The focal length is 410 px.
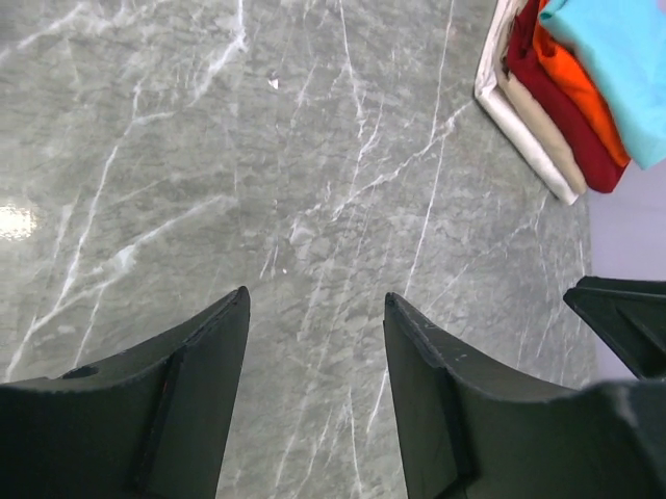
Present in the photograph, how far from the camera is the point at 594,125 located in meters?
0.505

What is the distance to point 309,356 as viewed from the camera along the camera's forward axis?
1.146ft

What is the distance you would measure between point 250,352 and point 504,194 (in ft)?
1.304

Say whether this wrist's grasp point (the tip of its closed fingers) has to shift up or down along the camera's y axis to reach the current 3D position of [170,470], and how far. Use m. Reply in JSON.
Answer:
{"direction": "down", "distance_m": 0.026}

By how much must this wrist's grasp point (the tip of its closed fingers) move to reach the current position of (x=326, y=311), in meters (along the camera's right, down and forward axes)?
(0.001, 0.035, 0.213)

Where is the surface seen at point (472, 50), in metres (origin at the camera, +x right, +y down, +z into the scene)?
(0.181, -0.259, 0.517)

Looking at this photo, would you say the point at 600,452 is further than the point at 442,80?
No

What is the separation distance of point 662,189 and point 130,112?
744 mm

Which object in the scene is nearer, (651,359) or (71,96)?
(71,96)

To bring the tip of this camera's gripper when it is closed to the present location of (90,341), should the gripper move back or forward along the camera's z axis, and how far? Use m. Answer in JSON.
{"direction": "forward", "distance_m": 0.107}

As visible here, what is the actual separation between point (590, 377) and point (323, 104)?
0.620 m

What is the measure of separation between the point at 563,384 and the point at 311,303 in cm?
46.9

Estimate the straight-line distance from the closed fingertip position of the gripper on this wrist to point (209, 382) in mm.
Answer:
54

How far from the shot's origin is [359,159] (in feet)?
1.297

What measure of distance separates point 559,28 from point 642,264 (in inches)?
16.48

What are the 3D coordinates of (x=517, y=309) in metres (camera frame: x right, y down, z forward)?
(0.249, 0.077, 0.543)

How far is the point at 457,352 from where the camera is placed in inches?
3.56

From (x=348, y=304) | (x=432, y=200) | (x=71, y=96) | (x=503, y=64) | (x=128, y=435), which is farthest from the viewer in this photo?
(x=503, y=64)

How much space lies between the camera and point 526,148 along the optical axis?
1.788 feet

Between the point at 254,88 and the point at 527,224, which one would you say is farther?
the point at 527,224

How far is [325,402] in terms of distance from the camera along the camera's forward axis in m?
0.356

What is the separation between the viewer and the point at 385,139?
0.417 metres

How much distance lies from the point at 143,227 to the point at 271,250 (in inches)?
3.89

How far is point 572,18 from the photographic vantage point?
1.421 feet

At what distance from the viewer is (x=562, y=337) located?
2.004ft

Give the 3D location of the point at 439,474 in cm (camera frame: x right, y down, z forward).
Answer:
(2.0, 4.2, 7.6)

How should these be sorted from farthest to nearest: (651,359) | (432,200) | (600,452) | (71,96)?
(432,200) → (651,359) → (71,96) → (600,452)
